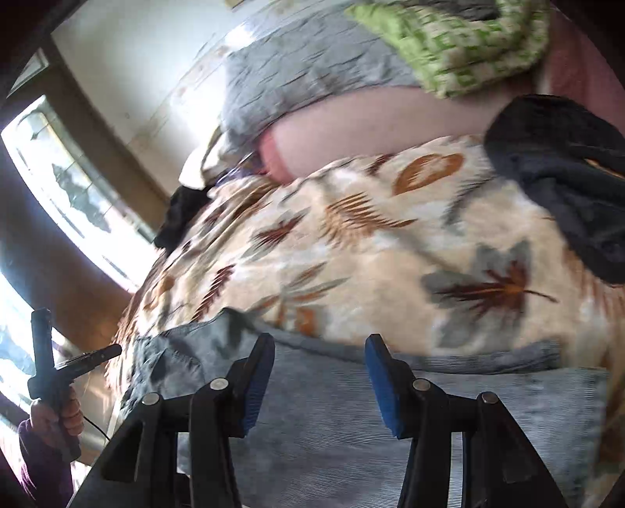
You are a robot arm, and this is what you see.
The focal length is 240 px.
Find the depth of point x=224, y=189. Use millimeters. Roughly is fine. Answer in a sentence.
From the lens, point x=224, y=189 is about 752 millimetres away.

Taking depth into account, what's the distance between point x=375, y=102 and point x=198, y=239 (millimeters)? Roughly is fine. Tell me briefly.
Straight-line distance, point x=375, y=102 to point x=198, y=239: 638 millimetres.

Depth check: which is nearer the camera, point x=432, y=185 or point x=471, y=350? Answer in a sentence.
Comparing how far point x=432, y=185 and point x=471, y=350 are from the camera, the nearer is point x=471, y=350.

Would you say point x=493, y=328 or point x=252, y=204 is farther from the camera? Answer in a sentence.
Looking at point x=493, y=328 and point x=252, y=204, the one further back is point x=252, y=204.

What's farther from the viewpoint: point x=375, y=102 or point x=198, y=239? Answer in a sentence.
Comparing point x=198, y=239 and point x=375, y=102, the more distant object is point x=198, y=239.

